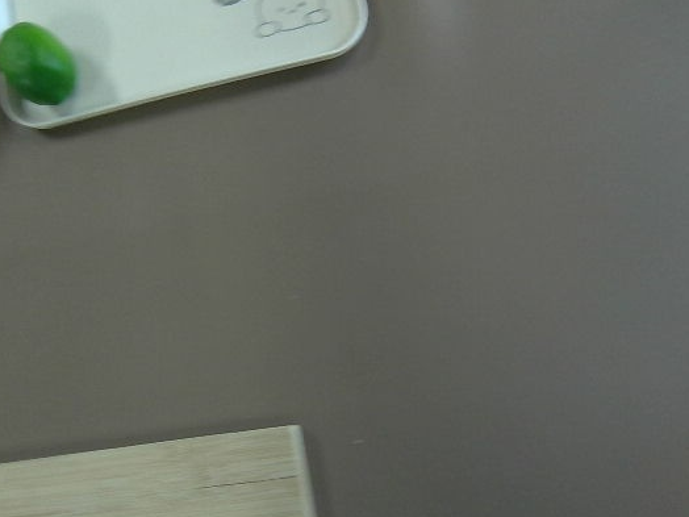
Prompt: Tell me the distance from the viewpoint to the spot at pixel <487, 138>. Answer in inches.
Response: It's 17.9in away.

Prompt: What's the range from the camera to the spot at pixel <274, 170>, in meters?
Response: That's 0.476m.

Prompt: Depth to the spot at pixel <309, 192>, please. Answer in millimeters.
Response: 468mm from the camera.

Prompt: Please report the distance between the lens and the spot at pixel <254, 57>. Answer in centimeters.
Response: 49.0cm from the camera.

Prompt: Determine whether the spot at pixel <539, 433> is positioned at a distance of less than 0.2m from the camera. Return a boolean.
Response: false

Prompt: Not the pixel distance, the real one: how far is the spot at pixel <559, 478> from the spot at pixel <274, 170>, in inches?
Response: Roughly 11.8in.

